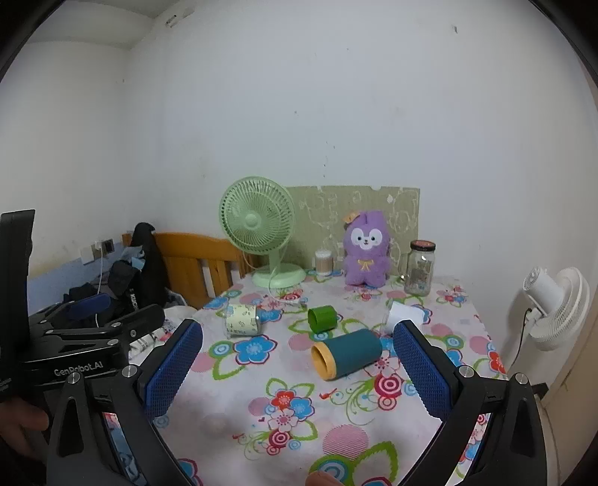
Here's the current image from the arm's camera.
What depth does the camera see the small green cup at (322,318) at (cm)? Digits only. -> 44.5
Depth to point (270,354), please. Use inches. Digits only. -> 15.8
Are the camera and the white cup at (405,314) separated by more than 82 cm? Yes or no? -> no
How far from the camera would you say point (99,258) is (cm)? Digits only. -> 93.4
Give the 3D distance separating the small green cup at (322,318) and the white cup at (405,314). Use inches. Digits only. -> 6.5
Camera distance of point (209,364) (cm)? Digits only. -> 37.0
